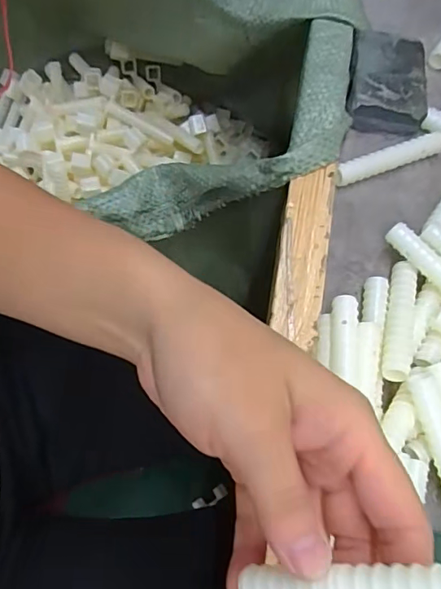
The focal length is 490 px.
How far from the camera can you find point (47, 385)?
0.413 m

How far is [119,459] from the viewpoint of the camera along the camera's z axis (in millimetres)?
439

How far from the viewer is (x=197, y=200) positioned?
1.270 feet

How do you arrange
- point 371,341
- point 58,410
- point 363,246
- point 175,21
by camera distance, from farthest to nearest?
point 175,21, point 58,410, point 363,246, point 371,341

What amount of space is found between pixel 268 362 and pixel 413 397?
13.4cm

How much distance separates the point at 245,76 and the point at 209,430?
0.659m

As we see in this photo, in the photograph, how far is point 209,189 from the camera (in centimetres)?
36.6

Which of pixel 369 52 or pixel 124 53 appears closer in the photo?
pixel 369 52

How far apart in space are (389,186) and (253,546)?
0.841 ft

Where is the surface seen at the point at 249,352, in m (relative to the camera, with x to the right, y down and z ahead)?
(0.009, 0.020, 0.163)

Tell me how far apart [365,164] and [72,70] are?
1.498 ft

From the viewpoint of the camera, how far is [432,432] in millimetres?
258

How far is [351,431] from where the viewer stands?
0.538 feet

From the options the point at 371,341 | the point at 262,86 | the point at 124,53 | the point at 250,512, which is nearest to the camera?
the point at 250,512

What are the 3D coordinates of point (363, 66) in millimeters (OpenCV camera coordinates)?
(98, -157, 358)

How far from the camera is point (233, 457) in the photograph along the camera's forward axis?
0.155 metres

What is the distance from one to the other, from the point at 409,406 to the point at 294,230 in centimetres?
12.0

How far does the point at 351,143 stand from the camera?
1.190 ft

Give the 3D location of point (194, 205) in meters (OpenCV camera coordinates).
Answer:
(-0.022, -0.070, 0.394)

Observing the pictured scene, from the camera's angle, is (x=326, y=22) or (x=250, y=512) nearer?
(x=250, y=512)

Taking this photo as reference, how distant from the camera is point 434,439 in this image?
25.8 cm

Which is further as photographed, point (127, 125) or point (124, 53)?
point (124, 53)

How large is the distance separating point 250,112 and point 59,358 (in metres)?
0.495
